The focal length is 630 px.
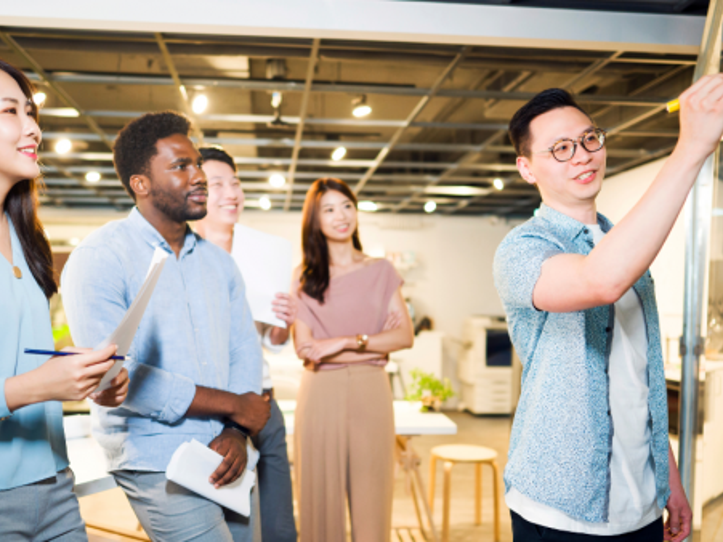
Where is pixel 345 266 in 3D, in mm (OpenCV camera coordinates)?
(-74, -18, 2809)

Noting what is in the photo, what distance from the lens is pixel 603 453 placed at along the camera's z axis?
1180 millimetres

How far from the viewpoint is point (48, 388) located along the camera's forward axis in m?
0.98

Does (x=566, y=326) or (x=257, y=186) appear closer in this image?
(x=566, y=326)

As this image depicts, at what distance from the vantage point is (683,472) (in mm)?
1788

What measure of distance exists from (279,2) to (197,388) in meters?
2.47

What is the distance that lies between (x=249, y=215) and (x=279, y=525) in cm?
839

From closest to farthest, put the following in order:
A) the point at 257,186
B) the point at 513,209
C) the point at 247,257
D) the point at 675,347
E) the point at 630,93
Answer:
the point at 247,257
the point at 630,93
the point at 675,347
the point at 257,186
the point at 513,209

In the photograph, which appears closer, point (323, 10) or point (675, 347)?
point (323, 10)

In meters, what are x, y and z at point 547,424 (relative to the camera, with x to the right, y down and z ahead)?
(0.35, 0.29, 1.20)

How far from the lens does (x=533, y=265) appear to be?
3.54 feet

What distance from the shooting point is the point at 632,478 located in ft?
4.02

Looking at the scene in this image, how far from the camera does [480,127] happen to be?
17.9 feet

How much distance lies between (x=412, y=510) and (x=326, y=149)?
13.2 ft

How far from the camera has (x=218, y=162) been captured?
2.44 metres

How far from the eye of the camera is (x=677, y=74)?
479 cm

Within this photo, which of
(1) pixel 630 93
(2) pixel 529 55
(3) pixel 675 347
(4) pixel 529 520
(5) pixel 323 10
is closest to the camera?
(4) pixel 529 520

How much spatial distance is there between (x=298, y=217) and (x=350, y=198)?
772 cm

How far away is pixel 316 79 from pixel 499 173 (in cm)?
341

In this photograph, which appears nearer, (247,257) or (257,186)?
(247,257)

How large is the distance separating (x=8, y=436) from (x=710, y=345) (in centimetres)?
162

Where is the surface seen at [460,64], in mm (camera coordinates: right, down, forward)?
(705, -1472, 4528)

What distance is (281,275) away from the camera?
2.36 metres
